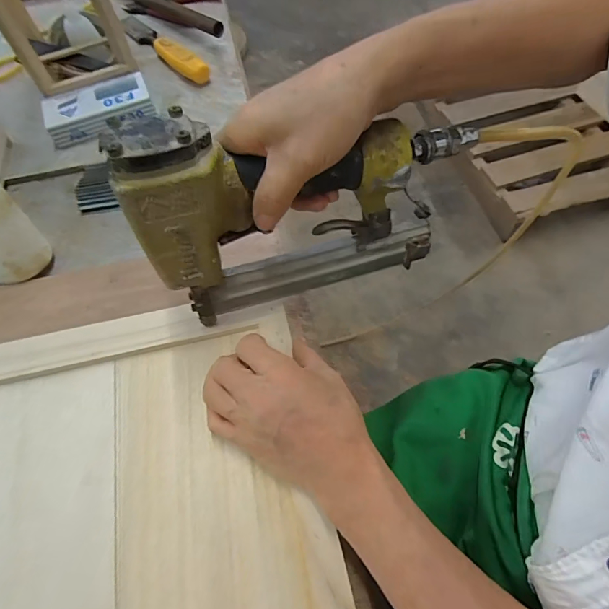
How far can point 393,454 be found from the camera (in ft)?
1.107

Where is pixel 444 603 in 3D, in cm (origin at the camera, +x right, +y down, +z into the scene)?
(7.4, 15.8, 21.5)

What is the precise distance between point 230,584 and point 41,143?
0.533m

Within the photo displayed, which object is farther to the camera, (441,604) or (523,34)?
(523,34)

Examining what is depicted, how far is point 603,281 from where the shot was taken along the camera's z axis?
1.179 meters

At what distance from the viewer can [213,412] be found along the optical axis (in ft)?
0.972

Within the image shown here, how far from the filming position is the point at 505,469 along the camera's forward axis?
1.014 ft

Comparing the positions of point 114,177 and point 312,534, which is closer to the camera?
point 114,177

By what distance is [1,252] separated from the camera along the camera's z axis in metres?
0.377

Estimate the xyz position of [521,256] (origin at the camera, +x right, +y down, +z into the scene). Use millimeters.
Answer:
(622, -138, 1169)

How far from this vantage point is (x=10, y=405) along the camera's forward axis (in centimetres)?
33.7

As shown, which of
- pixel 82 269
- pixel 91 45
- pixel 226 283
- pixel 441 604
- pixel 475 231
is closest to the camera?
pixel 441 604

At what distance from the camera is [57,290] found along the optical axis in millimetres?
402

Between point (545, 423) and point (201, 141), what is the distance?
292mm

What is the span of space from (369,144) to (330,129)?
0.161 ft

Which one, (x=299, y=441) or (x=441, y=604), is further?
(x=299, y=441)

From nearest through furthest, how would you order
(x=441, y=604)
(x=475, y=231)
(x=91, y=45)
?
1. (x=441, y=604)
2. (x=91, y=45)
3. (x=475, y=231)

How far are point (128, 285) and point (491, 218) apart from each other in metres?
1.154

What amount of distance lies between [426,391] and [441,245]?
954 millimetres

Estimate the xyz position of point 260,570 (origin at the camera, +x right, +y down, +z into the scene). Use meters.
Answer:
(-0.030, 0.178, 0.273)

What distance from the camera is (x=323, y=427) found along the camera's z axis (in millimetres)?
266

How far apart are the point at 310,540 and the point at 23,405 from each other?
0.256m

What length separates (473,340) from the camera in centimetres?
108.9
